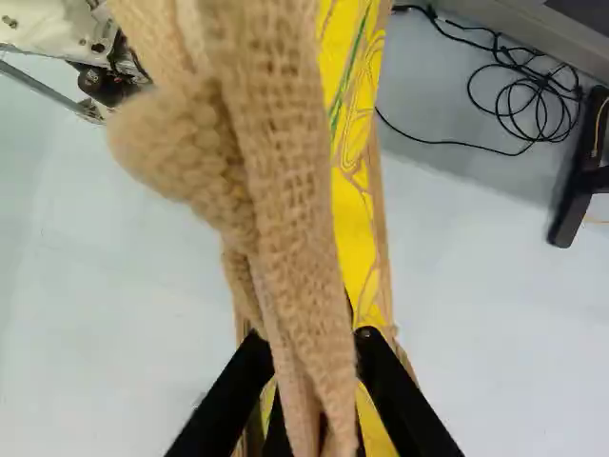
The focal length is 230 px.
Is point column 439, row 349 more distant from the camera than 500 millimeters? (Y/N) Y
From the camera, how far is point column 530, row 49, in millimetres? 732 millimeters
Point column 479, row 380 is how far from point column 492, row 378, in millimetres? 49 millimeters
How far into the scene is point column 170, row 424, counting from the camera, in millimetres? 732 millimeters
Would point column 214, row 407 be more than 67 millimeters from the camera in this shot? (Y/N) Y
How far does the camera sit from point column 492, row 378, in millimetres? 769 millimeters
